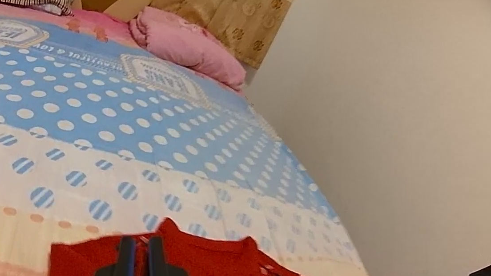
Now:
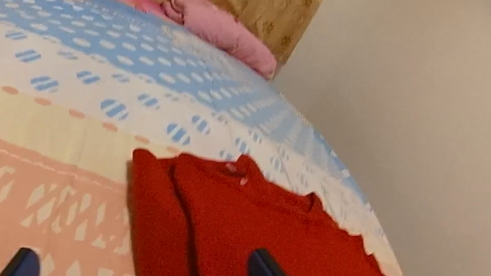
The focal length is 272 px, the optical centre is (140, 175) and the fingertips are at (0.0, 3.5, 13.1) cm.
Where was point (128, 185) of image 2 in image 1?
[47, 273]
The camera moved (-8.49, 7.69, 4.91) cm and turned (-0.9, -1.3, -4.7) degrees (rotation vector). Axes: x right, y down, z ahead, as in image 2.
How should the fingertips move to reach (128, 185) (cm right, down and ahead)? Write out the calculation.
Same point in image 1: (47, 273)
Lens distortion: too large to triangulate
Depth by eye: about 19.8 cm
Right of the camera = (x - centre x) * depth / focal length = (128 - 140) * 19.8 / 272 = -0.9 cm
Down from the camera = (y - centre y) * depth / focal length = (185 - 175) * 19.8 / 272 = 0.7 cm
Offset = (right, down, depth) - fingertips = (-0.9, 0.7, 19.8) - (0.0, 3.5, 13.1) = (-0.9, -2.8, 6.7) cm
Between the fingers? no
